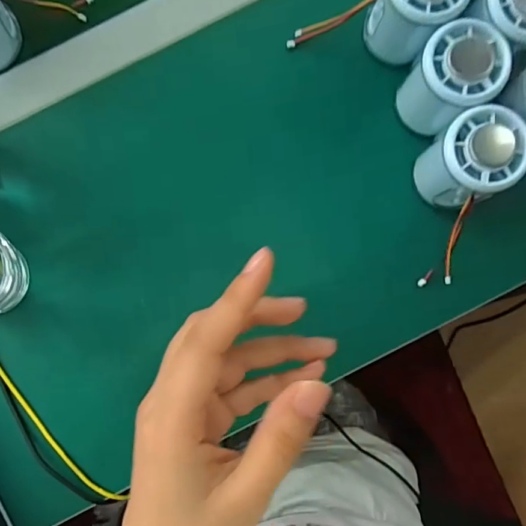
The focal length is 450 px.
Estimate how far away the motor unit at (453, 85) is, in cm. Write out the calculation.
Endpoints: (403, 125), (498, 31)
Real size ≈ 9.6 cm
Apparent size = √((498 - 403)² + (125 - 31)²) = 134 px
Depth = focal length × real size / apparent size = 450 × 9.6 / 134 = 32.2 cm
